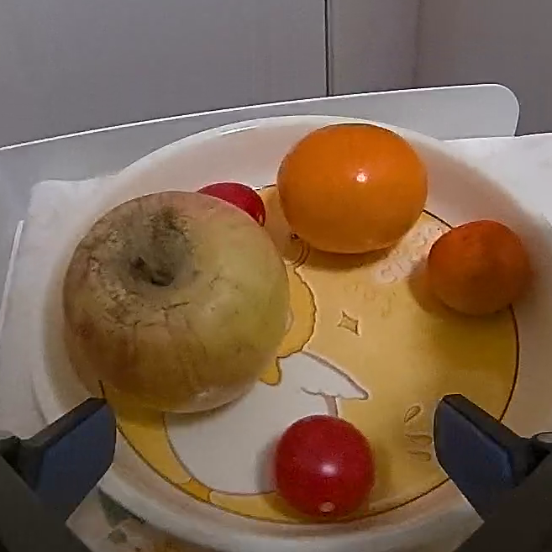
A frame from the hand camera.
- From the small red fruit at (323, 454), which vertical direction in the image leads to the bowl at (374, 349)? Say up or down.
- up
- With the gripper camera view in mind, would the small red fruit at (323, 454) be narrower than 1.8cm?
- no
